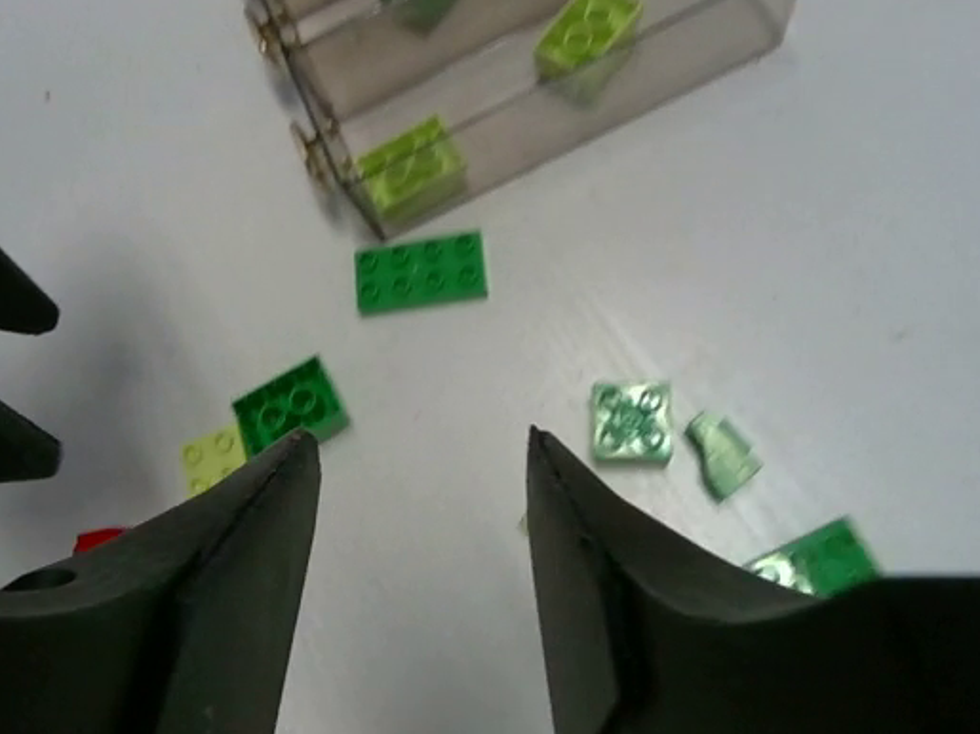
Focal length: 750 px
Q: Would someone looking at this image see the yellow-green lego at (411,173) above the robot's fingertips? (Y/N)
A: Y
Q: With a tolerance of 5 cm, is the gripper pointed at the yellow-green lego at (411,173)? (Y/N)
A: N
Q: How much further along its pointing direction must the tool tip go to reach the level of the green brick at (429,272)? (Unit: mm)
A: About 176 mm
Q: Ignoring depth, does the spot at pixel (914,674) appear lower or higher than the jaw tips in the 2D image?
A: Lower
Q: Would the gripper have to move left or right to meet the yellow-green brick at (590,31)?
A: Right
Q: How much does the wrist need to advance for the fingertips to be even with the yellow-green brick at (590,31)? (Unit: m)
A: About 0.271 m
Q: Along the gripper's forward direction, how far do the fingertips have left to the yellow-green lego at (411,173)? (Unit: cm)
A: About 19.5 cm
